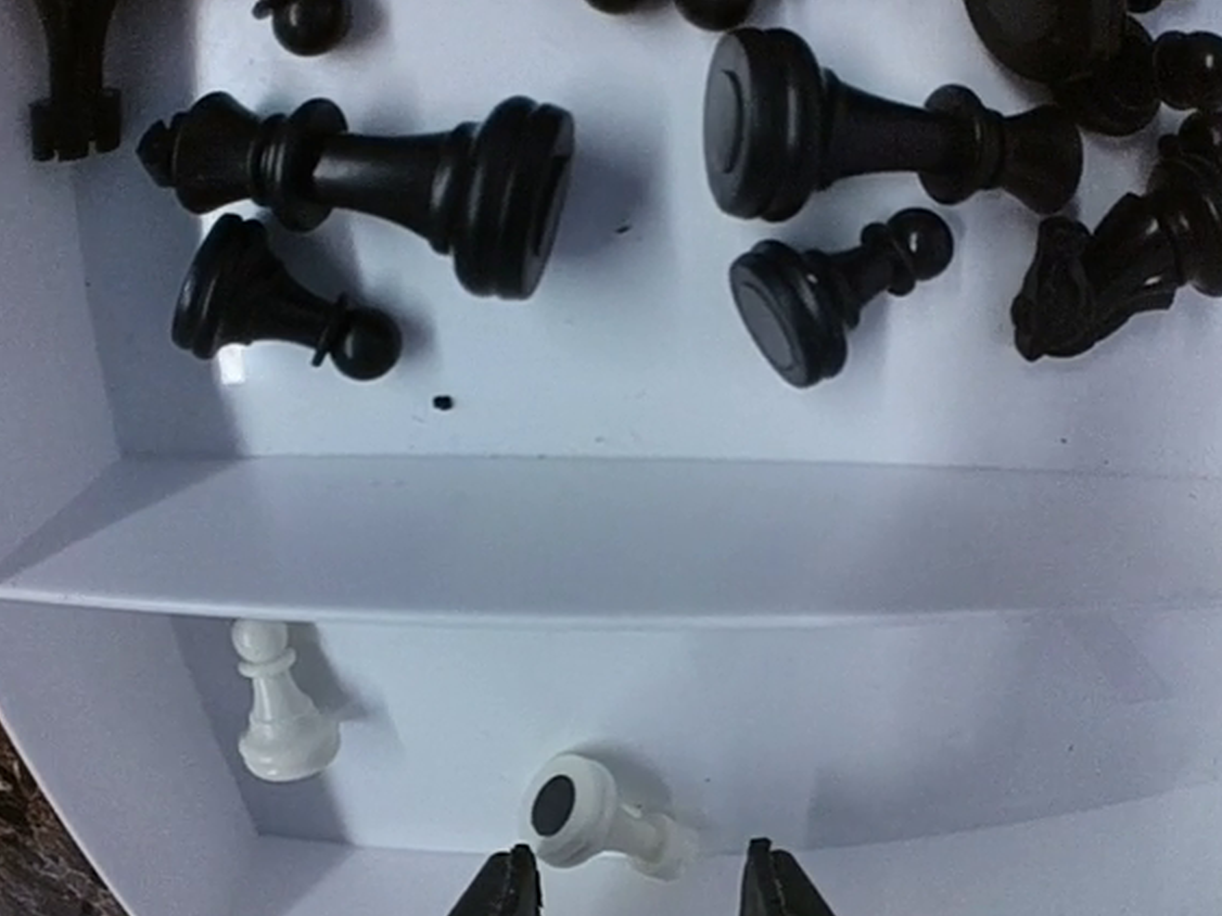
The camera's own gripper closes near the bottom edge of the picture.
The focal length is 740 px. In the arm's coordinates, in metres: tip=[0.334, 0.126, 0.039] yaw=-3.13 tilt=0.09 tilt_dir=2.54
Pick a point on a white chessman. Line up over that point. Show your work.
White chessman: pixel (289, 743)
Where the gripper would land: (632, 795)
Gap right in the picture: about -0.049 m
Gap up in the picture: about 0.017 m
Picture right, in the arm's axes = (cos(yaw), sin(yaw)) = (cos(-3.13), sin(-3.13)) = (-1.000, -0.012)
Picture up, in the arm's axes = (-sin(yaw), cos(yaw)) = (0.012, -1.000)
Move = gap right * picture right + gap up * picture up = -0.049 * (-1.000, -0.012) + 0.017 * (0.012, -1.000) = (0.049, -0.016) m
Goal = tip + move = (0.334, 0.126) + (0.049, -0.016) = (0.383, 0.110) m
Distance to move = sqrt(0.049^2 + (-0.016)^2) = 0.052 m
Lined up to begin with (within 0.02 m)? 0.052 >= 0.02, so no
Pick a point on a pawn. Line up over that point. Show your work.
Pawn: pixel (239, 298)
Where the gripper would land: (632, 795)
Gap right in the picture: about -0.038 m
Gap up in the picture: about 0.078 m
Picture right, in the arm's axes = (cos(yaw), sin(yaw)) = (cos(-3.13), sin(-3.13)) = (-1.000, -0.012)
Picture up, in the arm's axes = (-sin(yaw), cos(yaw)) = (0.012, -1.000)
Move = gap right * picture right + gap up * picture up = -0.038 * (-1.000, -0.012) + 0.078 * (0.012, -1.000) = (0.039, -0.078) m
Goal = tip + move = (0.334, 0.126) + (0.039, -0.078) = (0.373, 0.048) m
Distance to move = sqrt(0.039^2 + (-0.078)^2) = 0.087 m
Lined up to begin with (within 0.02 m)? 0.087 >= 0.02, so no
